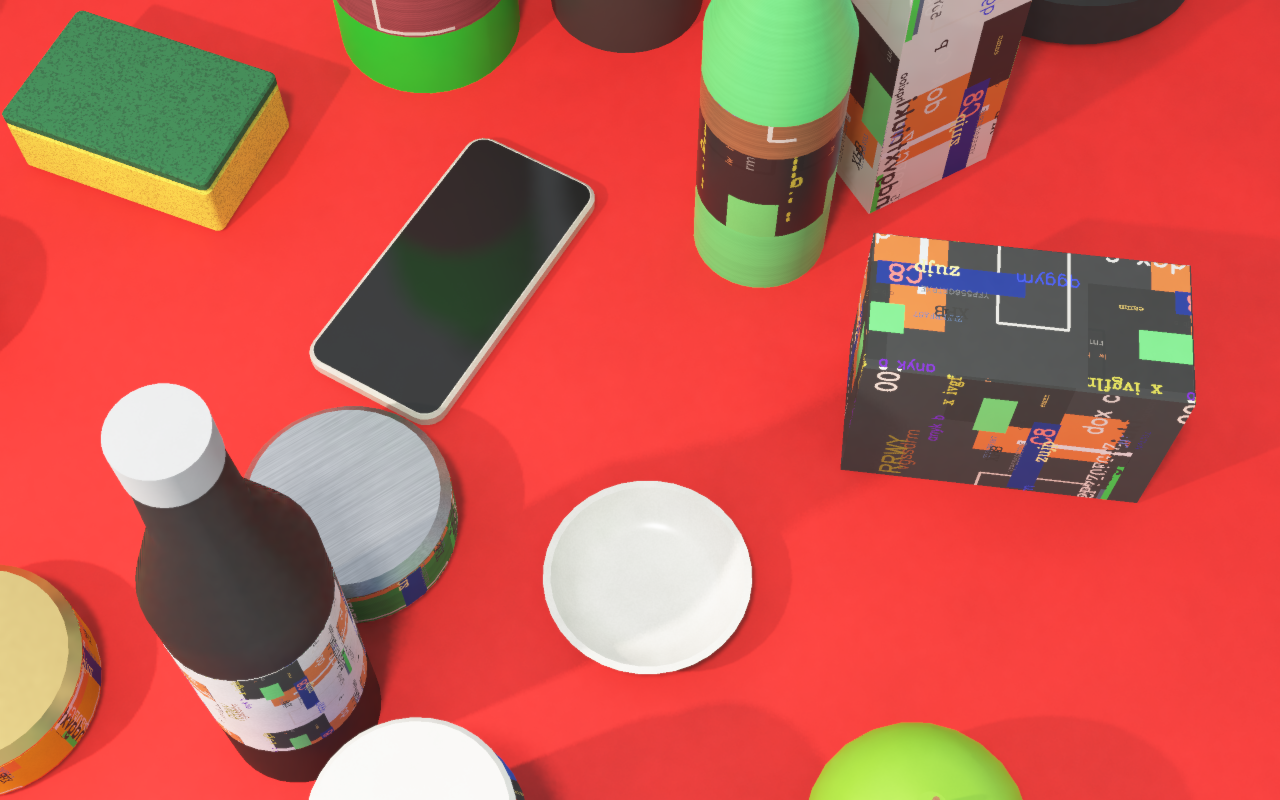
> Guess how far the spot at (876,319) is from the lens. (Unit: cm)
64.5 cm
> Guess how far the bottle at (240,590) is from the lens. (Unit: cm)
51.0 cm
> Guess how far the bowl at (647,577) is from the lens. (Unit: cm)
68.3 cm
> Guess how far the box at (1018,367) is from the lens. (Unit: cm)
63.5 cm
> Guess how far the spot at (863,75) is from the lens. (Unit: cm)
71.6 cm
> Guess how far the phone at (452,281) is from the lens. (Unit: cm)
74.7 cm
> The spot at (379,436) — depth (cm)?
67.9 cm
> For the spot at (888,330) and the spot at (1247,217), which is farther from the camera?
the spot at (1247,217)
